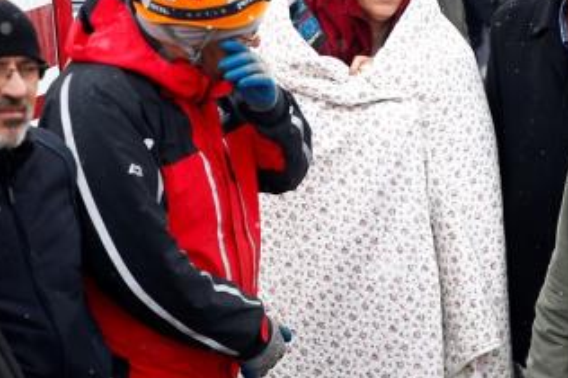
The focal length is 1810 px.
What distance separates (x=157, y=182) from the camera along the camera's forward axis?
156 inches

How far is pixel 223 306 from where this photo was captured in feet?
13.1

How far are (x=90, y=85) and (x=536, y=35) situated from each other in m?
1.49

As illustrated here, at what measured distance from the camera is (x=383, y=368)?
4.74 metres

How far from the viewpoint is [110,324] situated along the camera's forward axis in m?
4.04

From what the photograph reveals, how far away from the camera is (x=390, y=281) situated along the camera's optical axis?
468 cm

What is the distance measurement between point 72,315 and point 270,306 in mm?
1256

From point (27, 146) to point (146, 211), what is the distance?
0.32m

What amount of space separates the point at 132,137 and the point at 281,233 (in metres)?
0.97

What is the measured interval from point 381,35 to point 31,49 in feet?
5.03

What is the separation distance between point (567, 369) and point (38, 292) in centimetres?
135

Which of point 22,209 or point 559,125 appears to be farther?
point 559,125

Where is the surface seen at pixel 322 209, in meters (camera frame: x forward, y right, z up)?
(4.74, 0.10, -0.05)

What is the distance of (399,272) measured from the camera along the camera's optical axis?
467 centimetres

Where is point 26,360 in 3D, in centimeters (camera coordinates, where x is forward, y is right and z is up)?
(361, -50, -34)

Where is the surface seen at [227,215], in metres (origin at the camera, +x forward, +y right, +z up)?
(4.16, -0.13, -0.06)

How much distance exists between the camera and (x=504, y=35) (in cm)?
505

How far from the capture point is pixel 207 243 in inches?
161

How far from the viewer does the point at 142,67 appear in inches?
158

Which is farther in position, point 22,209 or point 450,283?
point 450,283

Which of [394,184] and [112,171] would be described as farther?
[394,184]
